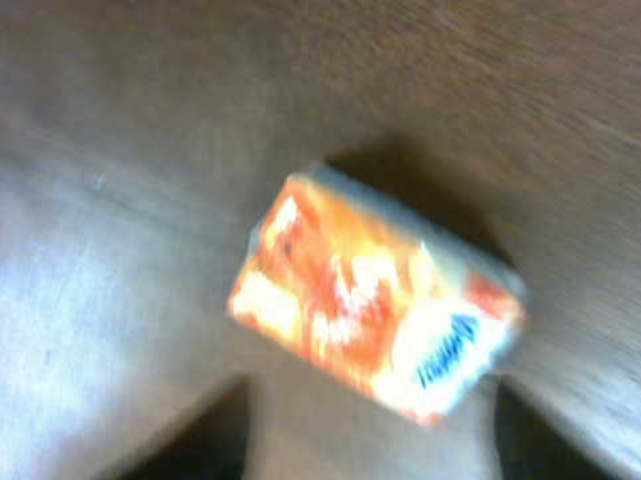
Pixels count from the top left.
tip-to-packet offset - 0 millimetres to the right / 9 millimetres up / 29 millimetres forward
